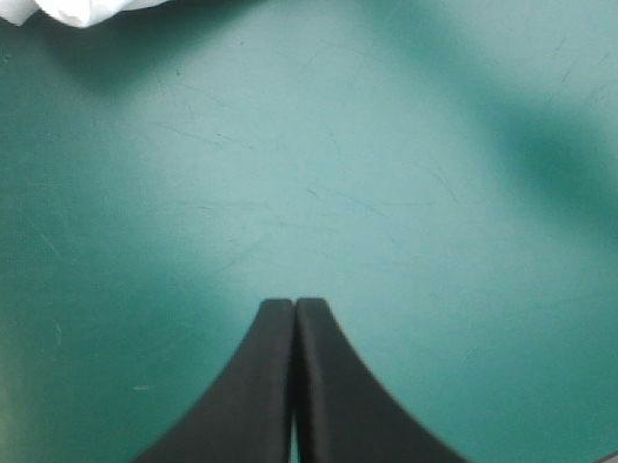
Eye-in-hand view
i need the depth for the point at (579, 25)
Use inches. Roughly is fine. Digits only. 15
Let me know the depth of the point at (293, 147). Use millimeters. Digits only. 324
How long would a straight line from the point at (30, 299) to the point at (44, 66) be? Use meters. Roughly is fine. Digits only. 0.12
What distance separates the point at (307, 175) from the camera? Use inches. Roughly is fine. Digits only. 13
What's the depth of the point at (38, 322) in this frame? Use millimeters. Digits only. 290
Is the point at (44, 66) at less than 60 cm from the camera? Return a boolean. True
